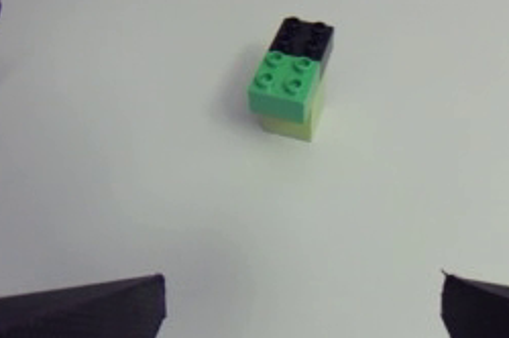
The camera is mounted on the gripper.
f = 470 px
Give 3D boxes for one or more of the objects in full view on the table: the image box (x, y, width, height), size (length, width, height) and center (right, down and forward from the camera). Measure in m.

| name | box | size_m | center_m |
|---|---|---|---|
| toy building block | [248, 51, 72, 73] | [0.034, 0.031, 0.058] | [0.019, -0.035, 0.270] |

